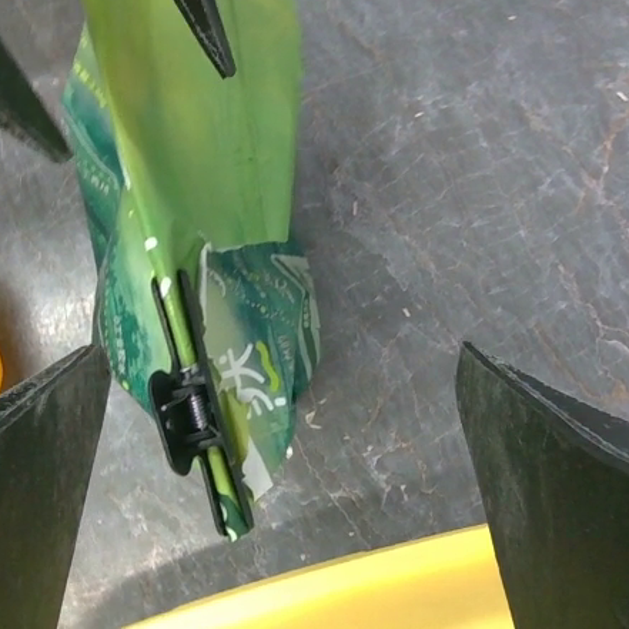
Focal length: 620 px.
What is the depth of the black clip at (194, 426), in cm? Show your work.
Actual size ≈ 9.7 cm
Edges: (155, 279), (223, 536)
Size in pixels = √((223 - 155)² + (536 - 279)²) = 266 px
Distance = focal length · actual size / size in pixels = 620 · 9.7 / 266 = 22.6 cm
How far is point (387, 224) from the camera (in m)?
0.422
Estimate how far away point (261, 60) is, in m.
0.277
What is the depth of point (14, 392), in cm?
11.3
